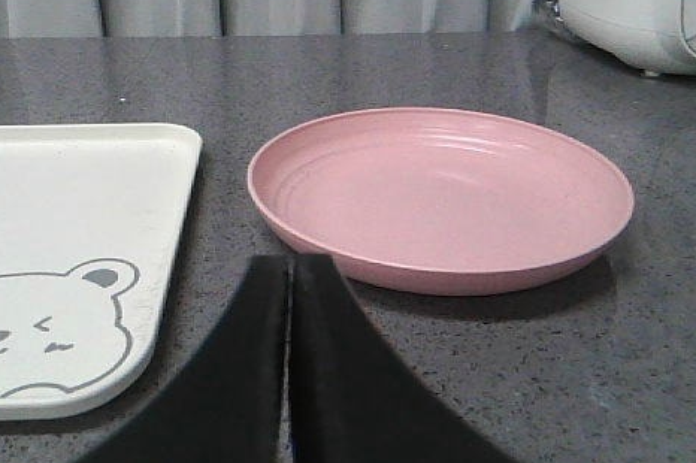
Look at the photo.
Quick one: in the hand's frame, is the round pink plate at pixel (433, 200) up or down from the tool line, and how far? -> down 4.6 in
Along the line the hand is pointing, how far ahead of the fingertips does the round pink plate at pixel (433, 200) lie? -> approximately 10.7 in
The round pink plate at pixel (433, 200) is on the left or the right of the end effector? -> right
